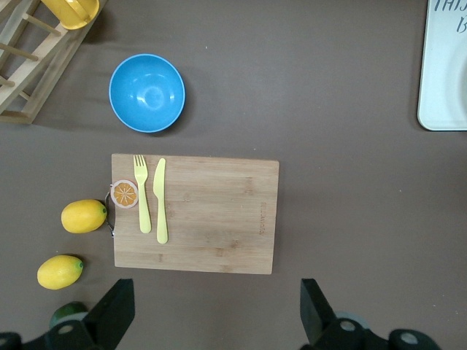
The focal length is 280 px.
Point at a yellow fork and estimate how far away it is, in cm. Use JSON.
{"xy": [139, 160], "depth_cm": 54.9}
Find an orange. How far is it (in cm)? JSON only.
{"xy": [124, 191], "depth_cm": 55.9}
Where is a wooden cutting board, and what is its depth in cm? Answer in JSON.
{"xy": [221, 200], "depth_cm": 56.4}
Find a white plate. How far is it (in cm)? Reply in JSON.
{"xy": [443, 82], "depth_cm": 53.6}
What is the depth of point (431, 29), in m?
0.52
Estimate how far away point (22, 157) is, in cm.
56.8
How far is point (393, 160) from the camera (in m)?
0.56
